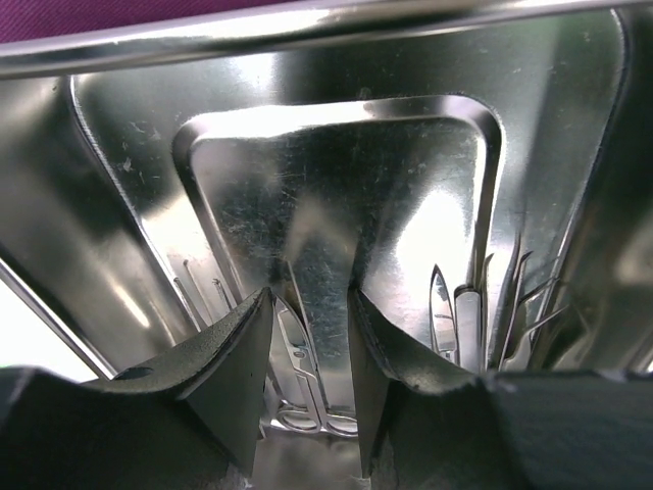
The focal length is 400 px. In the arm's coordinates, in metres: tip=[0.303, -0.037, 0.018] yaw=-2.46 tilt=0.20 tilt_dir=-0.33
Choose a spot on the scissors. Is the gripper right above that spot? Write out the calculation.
Scissors: at (313, 419)
Going straight down, the gripper lands at: (312, 287)
Gap right in the image ~ -0.002 m
Gap up in the image ~ -0.113 m
Image right, in the arm's axes = (cos(yaw), sin(yaw)) = (cos(-2.46), sin(-2.46)) = (-0.777, -0.630)
Image up, in the arm's axes = (-sin(yaw), cos(yaw)) = (0.630, -0.777)
Move = gap right * image right + gap up * image up = -0.002 * (-0.777, -0.630) + (-0.113) * (0.630, -0.777) = (-0.070, 0.089) m
New position = tip + move = (0.303, -0.037) + (-0.070, 0.089) = (0.233, 0.052) m
Length of the move = sqrt((-0.070)**2 + 0.089**2) = 0.113 m
Lined up (within 0.02 m)? 0.113 >= 0.02, so no
